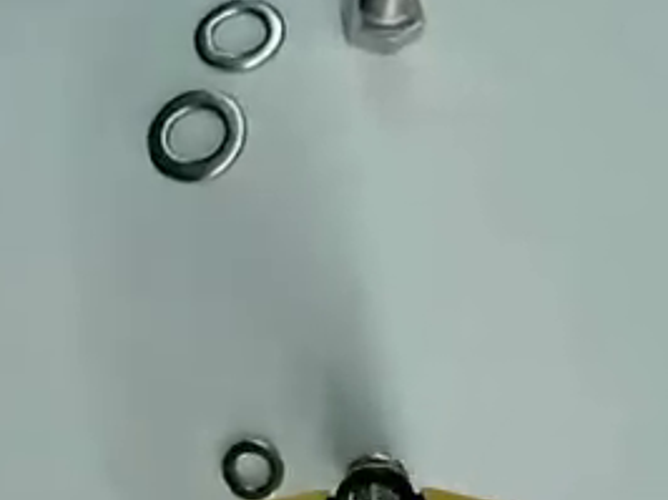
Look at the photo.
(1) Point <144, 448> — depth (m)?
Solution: ~0.158 m.
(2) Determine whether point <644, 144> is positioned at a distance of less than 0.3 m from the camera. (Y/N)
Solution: Y.
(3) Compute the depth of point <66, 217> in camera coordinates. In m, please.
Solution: ~0.177 m.
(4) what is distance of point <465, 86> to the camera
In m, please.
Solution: ~0.193 m.
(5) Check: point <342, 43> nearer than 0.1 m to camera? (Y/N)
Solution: N.
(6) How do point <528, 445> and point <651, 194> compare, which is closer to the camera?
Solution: Point <528, 445>.
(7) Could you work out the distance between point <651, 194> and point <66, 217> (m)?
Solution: ~0.224 m.
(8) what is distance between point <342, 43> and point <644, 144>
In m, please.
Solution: ~0.129 m.
